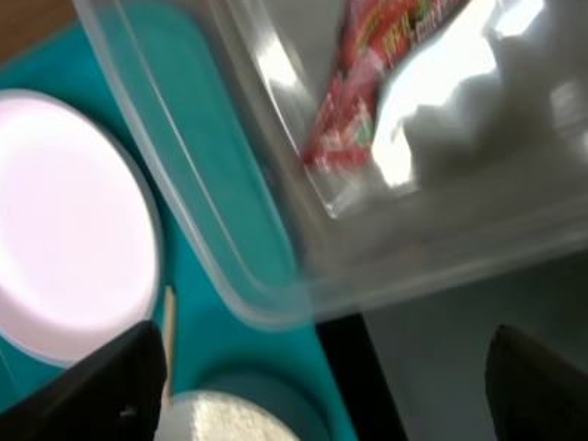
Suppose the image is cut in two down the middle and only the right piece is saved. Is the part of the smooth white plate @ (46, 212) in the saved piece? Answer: no
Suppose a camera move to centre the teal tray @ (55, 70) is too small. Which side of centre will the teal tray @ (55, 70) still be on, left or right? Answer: left
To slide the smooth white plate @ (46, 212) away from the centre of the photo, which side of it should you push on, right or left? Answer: right
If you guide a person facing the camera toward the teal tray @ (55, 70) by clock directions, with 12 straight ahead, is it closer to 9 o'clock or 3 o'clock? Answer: 3 o'clock
